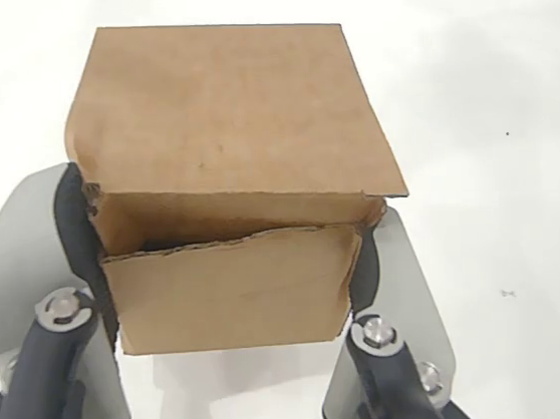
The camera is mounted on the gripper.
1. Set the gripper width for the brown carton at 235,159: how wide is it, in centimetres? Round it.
~7 centimetres
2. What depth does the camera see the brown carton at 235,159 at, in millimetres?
~111 millimetres
